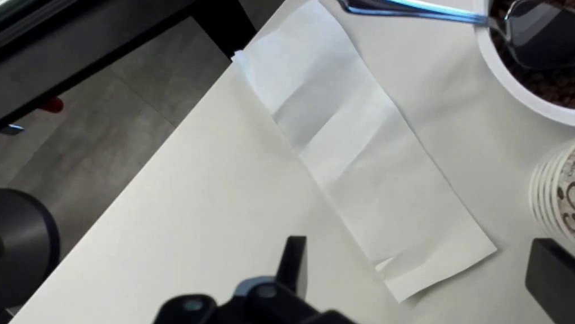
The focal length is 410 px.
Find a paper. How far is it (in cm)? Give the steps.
Location: (421, 238)
Edge pixels: (275, 30), (448, 277)
Span in pixels = √((448 − 275)² + (277 − 30)²) = 302 px
Physical span ≈ 23.0 cm
Distance from the camera = focal length × physical span ÷ span in pixels = 410 × 23.0 ÷ 302 = 31.2 cm
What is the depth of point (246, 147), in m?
0.319
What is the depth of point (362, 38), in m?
0.317
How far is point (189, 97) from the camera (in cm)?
123.6
